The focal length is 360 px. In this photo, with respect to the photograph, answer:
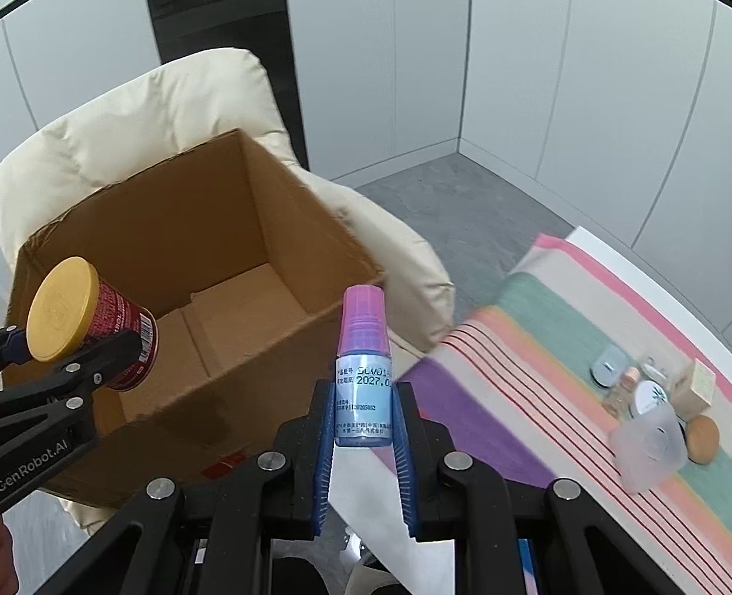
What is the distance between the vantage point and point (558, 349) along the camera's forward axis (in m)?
0.370

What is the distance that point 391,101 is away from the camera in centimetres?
116.7

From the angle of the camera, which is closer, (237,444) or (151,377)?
(237,444)

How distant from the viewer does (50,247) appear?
0.277m

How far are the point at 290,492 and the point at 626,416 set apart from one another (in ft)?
1.318

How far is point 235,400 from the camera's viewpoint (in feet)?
0.669

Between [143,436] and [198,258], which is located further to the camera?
[198,258]

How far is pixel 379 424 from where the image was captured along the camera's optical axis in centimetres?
10.8

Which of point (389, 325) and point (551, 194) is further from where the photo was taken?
point (551, 194)

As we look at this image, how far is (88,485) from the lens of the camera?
167 mm

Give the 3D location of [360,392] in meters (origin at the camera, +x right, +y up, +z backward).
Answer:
(-0.002, -0.030, -0.112)

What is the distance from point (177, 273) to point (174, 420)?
0.988 feet

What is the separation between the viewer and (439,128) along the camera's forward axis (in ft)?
4.531

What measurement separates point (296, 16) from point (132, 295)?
34.69 inches

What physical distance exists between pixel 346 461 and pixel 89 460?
0.726 feet

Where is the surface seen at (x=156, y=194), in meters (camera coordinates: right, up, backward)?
(-0.231, 0.114, -0.339)

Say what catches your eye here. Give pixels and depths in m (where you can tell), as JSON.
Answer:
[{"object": "clear plastic container", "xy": [649, 445]}, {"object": "striped cloth", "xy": [561, 310], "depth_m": 0.405}, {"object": "white round lid", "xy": [649, 395], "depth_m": 0.306}, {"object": "small tan box", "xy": [699, 384]}, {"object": "small bottle", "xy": [363, 375], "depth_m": 0.114}]

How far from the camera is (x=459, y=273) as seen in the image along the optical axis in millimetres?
1074
